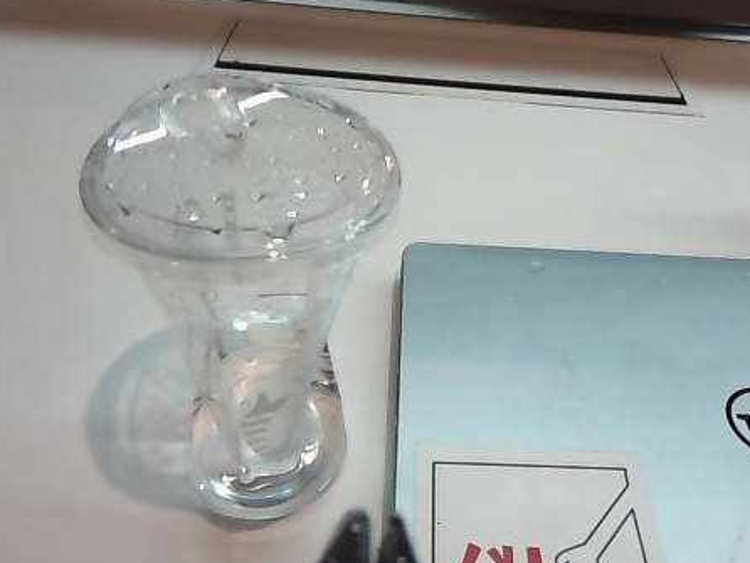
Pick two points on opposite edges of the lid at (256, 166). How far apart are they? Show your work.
Real span ≈ 9.1 cm
Edges: (85, 163), (397, 169)
Span in the image = √((397 - 85)² + (169 - 163)²) = 312 px
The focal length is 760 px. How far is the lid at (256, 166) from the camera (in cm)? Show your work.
Depth = focal length × real span / span in the image = 760 × 9.1 / 312 = 22.2 cm
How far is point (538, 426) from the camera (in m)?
0.32
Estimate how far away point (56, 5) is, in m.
0.65
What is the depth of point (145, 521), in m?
0.29
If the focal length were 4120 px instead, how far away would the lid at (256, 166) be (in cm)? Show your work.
Depth = focal length × real span / span in the image = 4120 × 9.1 / 312 = 120.2 cm
